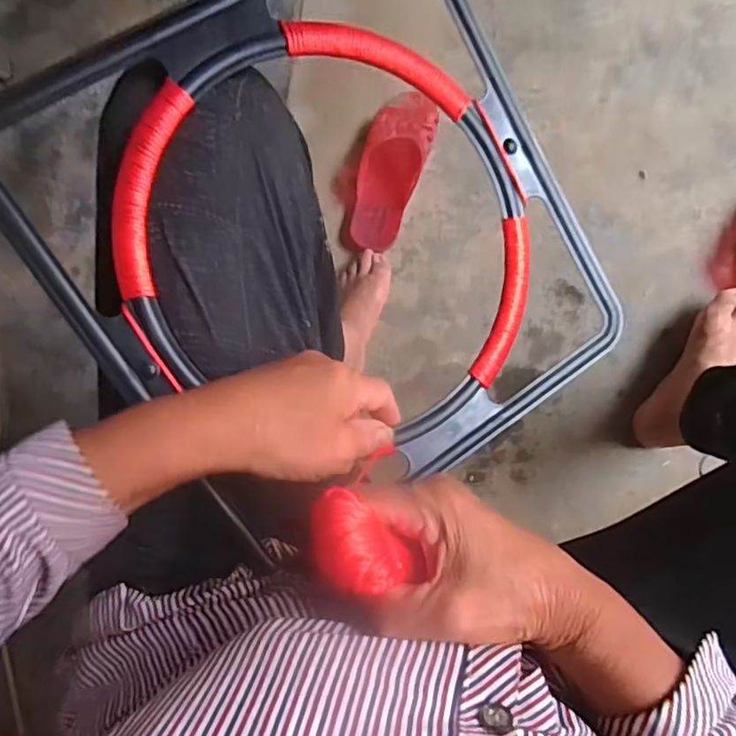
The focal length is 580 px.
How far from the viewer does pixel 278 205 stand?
390 millimetres

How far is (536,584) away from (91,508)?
0.211 meters

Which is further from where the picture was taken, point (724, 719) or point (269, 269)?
point (269, 269)

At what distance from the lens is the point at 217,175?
36.2 cm

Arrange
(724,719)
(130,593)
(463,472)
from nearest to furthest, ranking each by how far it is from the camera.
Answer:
(724,719) < (130,593) < (463,472)

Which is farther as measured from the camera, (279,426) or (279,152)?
(279,152)

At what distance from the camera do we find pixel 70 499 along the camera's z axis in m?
0.260

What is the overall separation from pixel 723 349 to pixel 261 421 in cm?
62.7

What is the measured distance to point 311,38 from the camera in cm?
37.8

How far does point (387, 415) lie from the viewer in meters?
0.377

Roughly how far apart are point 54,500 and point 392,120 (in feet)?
2.352

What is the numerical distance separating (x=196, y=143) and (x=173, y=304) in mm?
95

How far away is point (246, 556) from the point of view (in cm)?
36.3

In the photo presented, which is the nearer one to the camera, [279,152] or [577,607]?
[577,607]

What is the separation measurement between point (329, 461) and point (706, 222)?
723mm

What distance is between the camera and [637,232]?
840mm

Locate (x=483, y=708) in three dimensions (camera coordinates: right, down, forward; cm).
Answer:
(5.2, 15.3, 24.9)

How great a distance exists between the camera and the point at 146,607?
0.332 m

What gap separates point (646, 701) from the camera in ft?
0.851

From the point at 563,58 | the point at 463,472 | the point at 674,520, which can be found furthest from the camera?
the point at 563,58

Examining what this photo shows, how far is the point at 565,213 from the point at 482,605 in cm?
29.6

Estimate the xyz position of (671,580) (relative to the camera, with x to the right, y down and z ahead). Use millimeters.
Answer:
(198, 139, 368)

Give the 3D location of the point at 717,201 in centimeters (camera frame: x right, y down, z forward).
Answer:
(46.4, -21.7, 80.0)
